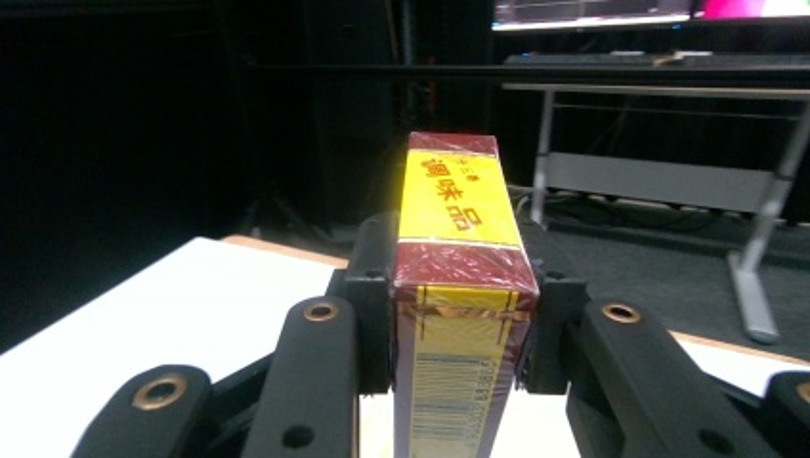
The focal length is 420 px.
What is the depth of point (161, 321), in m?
0.49
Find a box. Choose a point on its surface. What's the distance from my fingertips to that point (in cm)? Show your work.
Where the fingertips would meet: at (437, 252), depth ~ 11.2 cm
Box: at (465, 287), depth ~ 6.3 cm
Ahead = object depth - fingertip depth = 6.3 - 11.2 = -4.9 cm
Right of the fingertips ~ 0.0 cm
Down from the fingertips ~ 0.2 cm
Total distance = sqrt(ahead**2 + right**2 + down**2) = sqrt((-4.9)**2 + 0.0**2 + 0.2**2) = 4.9 cm
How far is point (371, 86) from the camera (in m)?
1.54
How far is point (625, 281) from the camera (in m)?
1.59
